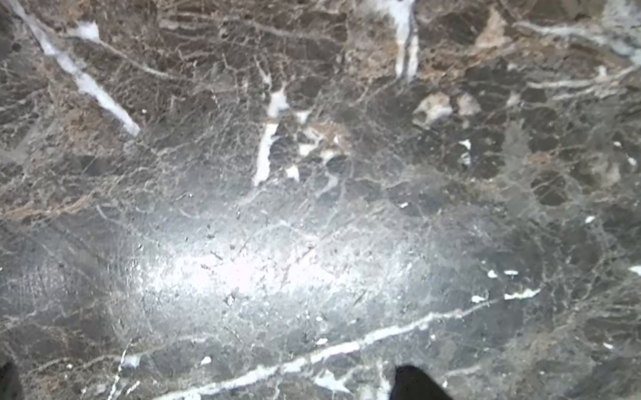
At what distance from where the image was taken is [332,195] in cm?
20.9

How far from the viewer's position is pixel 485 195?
0.233 metres

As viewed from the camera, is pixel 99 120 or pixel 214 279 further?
pixel 214 279

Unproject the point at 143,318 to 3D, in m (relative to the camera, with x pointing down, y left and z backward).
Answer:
(0.049, 0.078, -0.201)

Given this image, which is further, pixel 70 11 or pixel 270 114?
pixel 270 114

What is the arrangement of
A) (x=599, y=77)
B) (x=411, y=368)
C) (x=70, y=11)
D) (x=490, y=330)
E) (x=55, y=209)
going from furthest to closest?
(x=490, y=330) > (x=599, y=77) > (x=55, y=209) > (x=70, y=11) > (x=411, y=368)

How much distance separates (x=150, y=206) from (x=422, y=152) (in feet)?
0.384

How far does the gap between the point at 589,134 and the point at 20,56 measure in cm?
24.1

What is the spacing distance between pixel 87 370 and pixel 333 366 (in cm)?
11.5

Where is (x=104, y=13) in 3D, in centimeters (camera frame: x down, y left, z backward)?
(-6.4, 7.8, -15.0)

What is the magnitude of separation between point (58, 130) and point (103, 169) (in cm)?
2.3

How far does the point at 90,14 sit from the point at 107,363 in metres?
0.145

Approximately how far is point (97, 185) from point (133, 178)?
15mm

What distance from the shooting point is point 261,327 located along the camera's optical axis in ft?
0.728

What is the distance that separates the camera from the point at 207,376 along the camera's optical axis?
223 mm

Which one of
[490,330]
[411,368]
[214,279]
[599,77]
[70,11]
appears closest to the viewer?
[411,368]

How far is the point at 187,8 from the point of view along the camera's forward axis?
0.159 m

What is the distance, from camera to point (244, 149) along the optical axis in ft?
0.616

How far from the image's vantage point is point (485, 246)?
24.3 centimetres

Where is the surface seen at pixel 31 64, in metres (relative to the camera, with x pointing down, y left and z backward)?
(-0.046, 0.106, -0.147)

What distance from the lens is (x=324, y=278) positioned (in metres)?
0.223

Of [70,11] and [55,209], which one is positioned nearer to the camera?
[70,11]

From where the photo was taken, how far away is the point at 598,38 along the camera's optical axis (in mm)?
221
